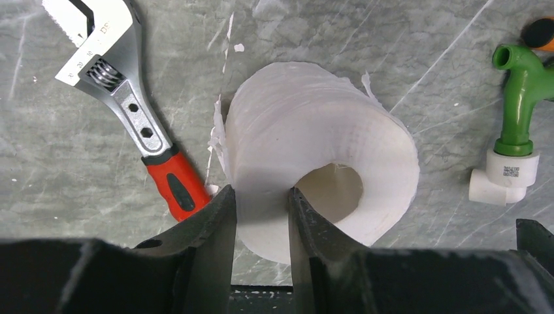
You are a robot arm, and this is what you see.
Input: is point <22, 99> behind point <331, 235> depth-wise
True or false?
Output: True
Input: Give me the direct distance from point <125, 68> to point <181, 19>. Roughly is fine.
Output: 50mm
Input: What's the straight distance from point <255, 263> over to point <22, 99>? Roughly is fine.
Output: 252mm
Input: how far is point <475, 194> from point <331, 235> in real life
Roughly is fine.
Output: 273mm
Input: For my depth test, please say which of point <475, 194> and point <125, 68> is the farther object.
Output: Point <475, 194>
